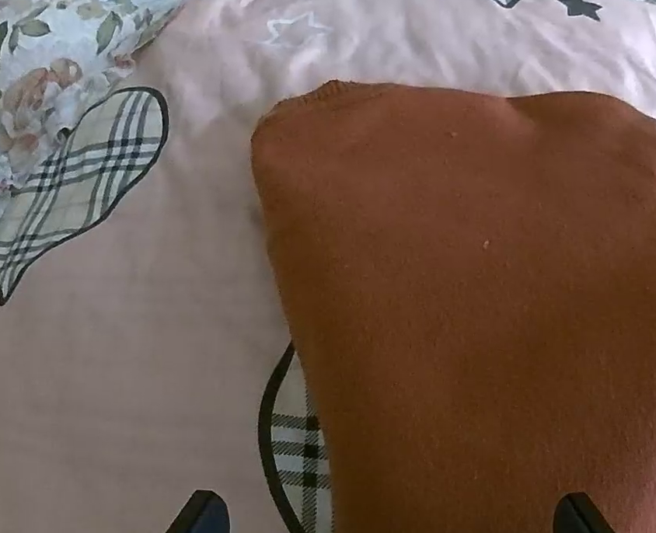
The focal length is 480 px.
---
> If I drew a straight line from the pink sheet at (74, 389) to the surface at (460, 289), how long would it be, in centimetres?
20.2cm
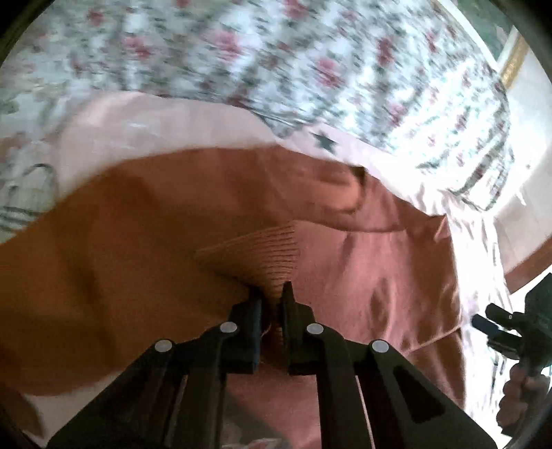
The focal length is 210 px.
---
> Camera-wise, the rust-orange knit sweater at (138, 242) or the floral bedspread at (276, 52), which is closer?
The rust-orange knit sweater
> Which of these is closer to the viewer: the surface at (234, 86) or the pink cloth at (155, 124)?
The pink cloth at (155, 124)
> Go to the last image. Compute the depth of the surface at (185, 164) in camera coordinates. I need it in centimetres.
18.7cm
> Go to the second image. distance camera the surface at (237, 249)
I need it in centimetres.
13.6cm
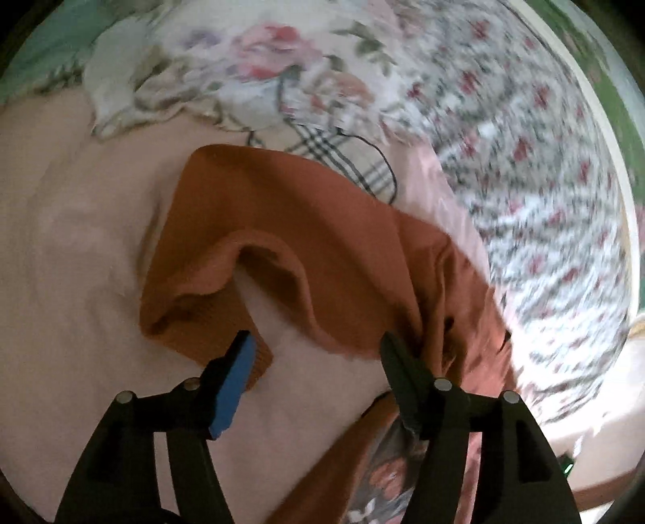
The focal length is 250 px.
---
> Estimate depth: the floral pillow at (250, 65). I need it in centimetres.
19.1cm
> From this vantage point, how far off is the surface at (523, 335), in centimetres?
45.5cm
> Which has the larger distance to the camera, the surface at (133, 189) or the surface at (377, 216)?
The surface at (377, 216)
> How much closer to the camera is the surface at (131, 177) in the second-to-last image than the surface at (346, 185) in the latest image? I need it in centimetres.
4.3cm
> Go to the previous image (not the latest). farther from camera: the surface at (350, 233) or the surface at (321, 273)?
The surface at (350, 233)
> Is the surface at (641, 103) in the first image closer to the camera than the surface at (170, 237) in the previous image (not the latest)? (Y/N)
N
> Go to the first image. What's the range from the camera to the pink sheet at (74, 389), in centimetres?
22.9cm
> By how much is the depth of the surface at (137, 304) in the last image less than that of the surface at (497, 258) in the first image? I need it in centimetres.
5.6cm
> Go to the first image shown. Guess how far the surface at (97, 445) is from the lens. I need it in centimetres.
20.7cm
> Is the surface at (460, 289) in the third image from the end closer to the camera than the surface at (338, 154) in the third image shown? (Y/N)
Y
